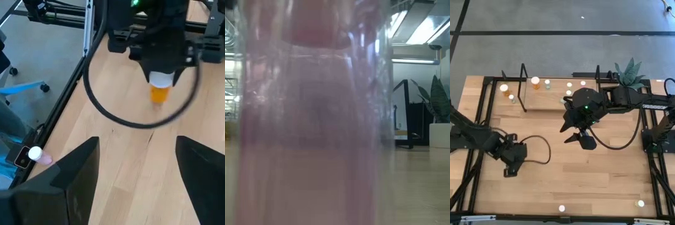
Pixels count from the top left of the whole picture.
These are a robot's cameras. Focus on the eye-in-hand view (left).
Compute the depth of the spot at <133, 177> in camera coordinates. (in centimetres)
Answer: Maybe 42.0 cm.
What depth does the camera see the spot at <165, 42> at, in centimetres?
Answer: It's about 26.0 cm away.
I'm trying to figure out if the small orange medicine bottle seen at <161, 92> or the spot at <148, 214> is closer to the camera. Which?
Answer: The spot at <148, 214>, by the look of it.
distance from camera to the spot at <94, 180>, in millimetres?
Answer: I'd say 92 mm.
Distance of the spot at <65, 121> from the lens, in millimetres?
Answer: It's about 516 mm away.
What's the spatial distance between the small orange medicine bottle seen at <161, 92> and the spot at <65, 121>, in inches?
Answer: 9.7 in
